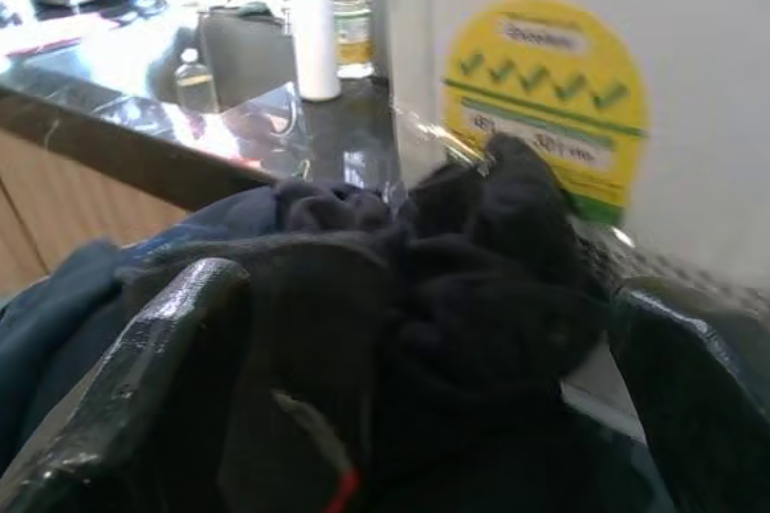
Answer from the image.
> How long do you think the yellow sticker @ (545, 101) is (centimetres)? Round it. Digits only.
8
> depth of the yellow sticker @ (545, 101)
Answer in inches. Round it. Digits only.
8
